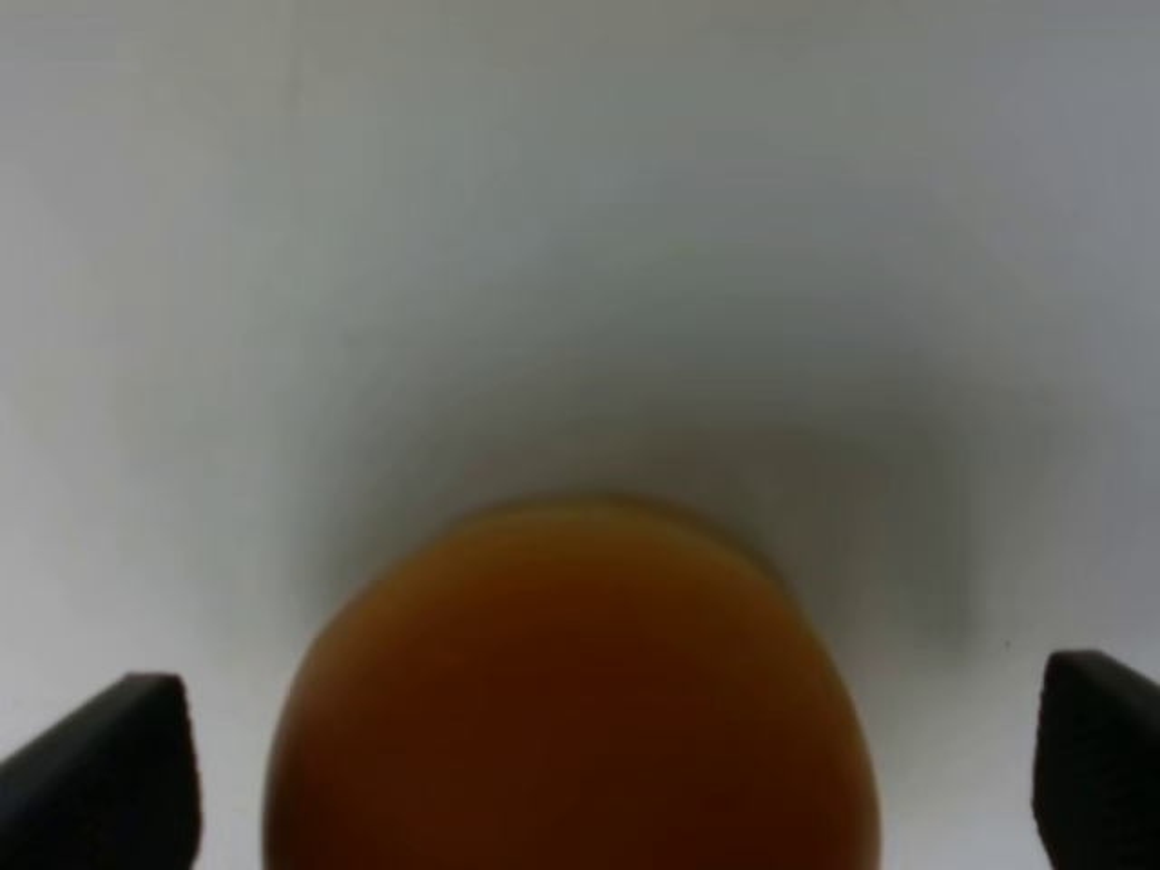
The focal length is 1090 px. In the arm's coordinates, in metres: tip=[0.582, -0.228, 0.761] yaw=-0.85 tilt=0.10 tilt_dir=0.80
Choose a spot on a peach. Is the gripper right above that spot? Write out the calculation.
Peach: at (571, 700)
Going straight down, the gripper lands at: (619, 723)
Offset right in the picture ≈ -0.005 m
Offset up in the picture ≈ 0.007 m
Picture right, in the arm's axes = (cos(yaw), sin(yaw)) = (cos(-0.85), sin(-0.85)) = (0.660, -0.751)
Picture up, in the arm's axes = (-sin(yaw), cos(yaw)) = (0.751, 0.660)
Move = offset right · picture right + offset up · picture up = -0.005 · (0.660, -0.751) + 0.007 · (0.751, 0.660) = (0.002, 0.008) m
Goal = tip + move = (0.582, -0.228) + (0.002, 0.008) = (0.584, -0.220) m
Distance to move = √(0.002² + 0.008²) = 0.008 m
Lined up (within 0.02 m)? 0.008 < 0.02, so yes
